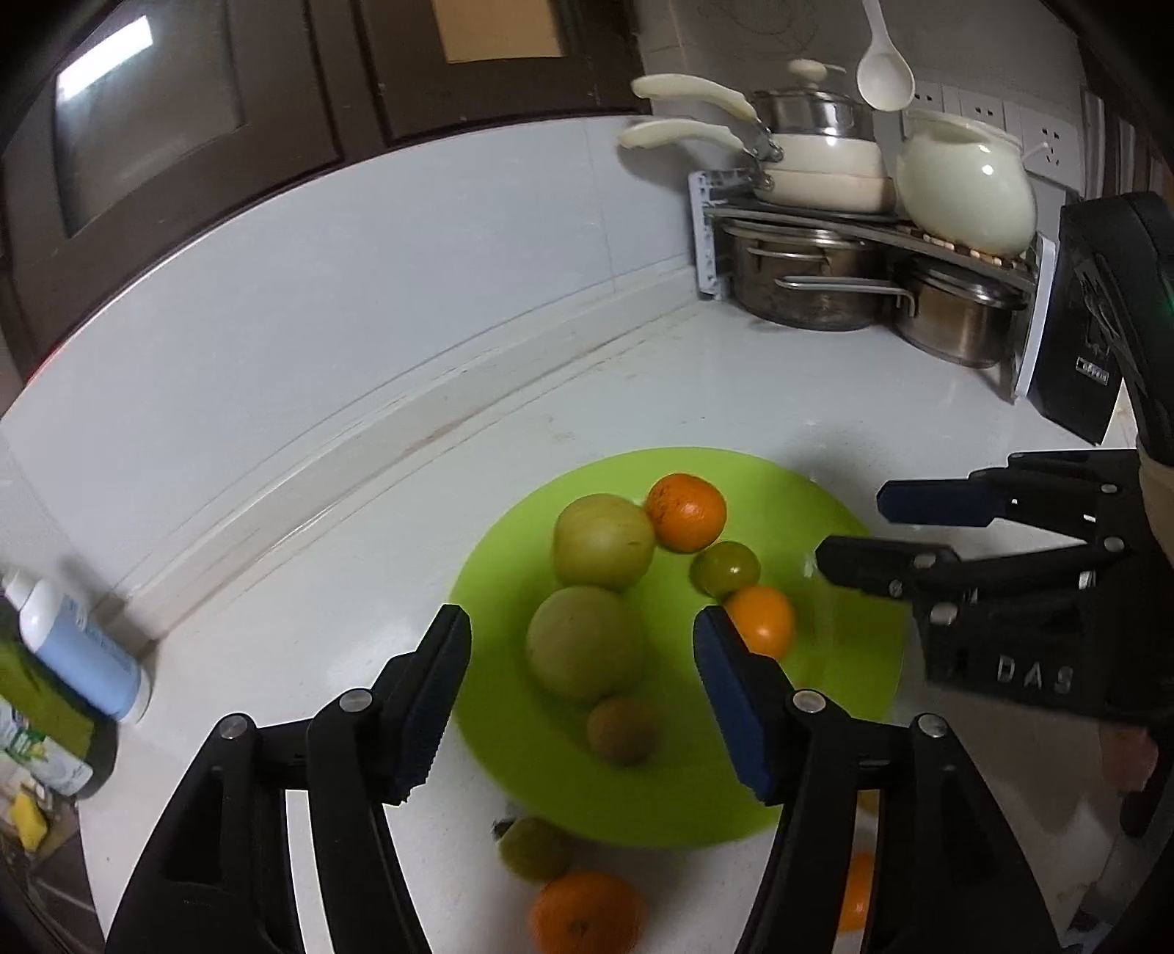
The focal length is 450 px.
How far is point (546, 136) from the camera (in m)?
0.313
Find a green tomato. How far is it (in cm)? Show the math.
Position in the image: (727, 567)
Edge pixels: (694, 587), (754, 553)
Size in pixels = √((754 - 694)² + (587 - 553)²) = 69 px
True size ≈ 3.2 cm
Depth = focal length · true size / size in pixels = 450 · 3.2 / 69 = 20.9 cm
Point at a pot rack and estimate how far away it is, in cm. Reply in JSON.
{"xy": [883, 236], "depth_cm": 29.4}
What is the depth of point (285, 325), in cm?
26.2
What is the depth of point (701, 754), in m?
0.153
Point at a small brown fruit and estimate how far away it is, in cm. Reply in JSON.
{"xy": [622, 729], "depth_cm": 14.9}
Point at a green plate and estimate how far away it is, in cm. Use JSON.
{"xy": [844, 661], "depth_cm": 16.1}
